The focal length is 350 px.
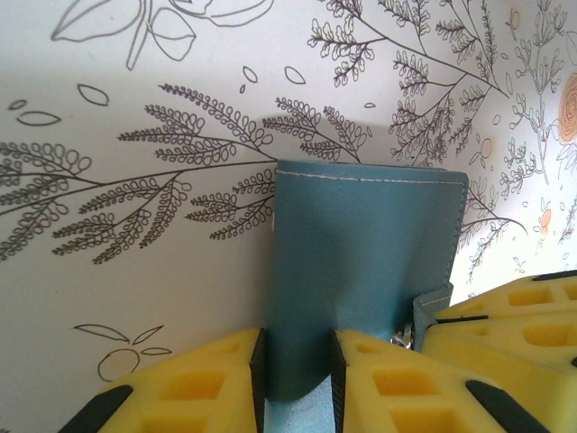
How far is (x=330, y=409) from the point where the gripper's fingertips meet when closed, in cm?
2.4

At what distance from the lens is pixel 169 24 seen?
0.072m

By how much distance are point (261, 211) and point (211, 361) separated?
1.52 inches

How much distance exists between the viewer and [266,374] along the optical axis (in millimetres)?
90

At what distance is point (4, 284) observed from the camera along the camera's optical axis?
0.211 ft

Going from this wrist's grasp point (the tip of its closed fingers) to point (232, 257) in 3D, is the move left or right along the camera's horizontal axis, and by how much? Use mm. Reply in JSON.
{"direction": "left", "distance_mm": 17}

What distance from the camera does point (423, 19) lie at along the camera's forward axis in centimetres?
11.6

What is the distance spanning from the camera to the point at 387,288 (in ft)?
0.320

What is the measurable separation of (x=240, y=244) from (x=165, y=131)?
0.033 meters

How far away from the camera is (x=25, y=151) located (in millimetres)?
62

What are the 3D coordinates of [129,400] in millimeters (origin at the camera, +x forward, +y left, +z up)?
(59, 27, -31)

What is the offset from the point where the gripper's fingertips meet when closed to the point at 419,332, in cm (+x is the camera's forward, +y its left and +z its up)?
(0.6, -3.5, 0.1)

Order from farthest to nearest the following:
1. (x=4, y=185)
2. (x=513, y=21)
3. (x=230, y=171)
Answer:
(x=513, y=21), (x=230, y=171), (x=4, y=185)

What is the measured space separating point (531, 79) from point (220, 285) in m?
0.176

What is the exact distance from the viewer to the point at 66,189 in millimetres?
67

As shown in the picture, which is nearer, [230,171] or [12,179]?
[12,179]

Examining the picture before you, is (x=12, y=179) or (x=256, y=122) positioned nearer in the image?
(x=12, y=179)

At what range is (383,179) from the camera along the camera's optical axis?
86 millimetres

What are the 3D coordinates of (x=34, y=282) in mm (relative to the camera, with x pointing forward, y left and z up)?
(67, 49, -13)

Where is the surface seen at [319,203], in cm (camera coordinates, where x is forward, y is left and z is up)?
(8.0, -0.6, 0.3)

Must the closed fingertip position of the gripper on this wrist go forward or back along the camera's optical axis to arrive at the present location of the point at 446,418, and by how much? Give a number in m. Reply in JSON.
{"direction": "back", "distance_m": 0.037}

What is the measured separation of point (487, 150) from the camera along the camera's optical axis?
6.14 inches

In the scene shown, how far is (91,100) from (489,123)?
15.4 cm

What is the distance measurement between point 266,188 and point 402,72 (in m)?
0.063

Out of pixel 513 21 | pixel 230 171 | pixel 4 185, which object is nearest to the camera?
pixel 4 185

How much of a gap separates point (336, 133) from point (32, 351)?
89 millimetres
